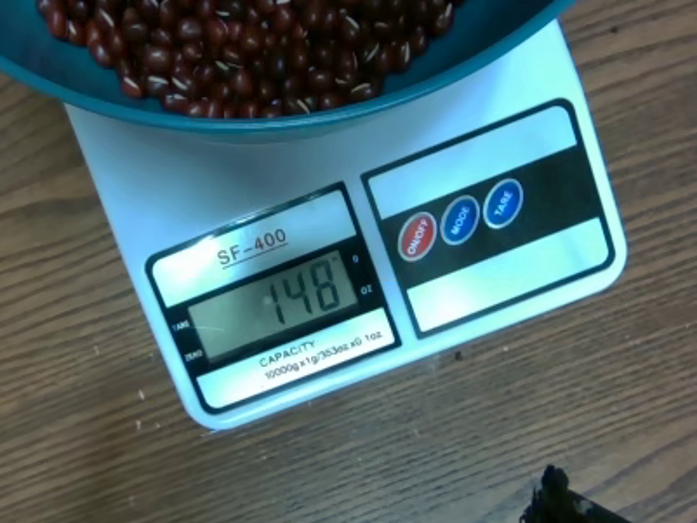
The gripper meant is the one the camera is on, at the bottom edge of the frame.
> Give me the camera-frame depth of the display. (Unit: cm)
18.2 cm
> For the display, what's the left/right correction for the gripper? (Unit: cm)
Right by 0.6 cm
